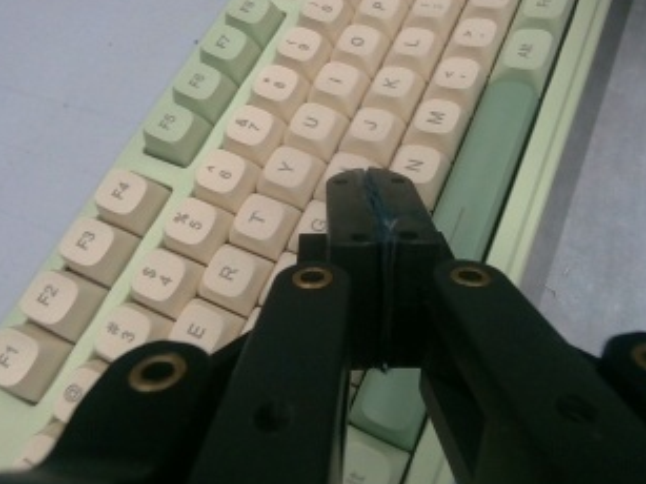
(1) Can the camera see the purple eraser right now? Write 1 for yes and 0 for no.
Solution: 0
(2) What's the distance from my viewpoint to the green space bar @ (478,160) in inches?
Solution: About 5.3 inches from the camera.
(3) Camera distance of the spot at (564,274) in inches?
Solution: Roughly 5.6 inches.
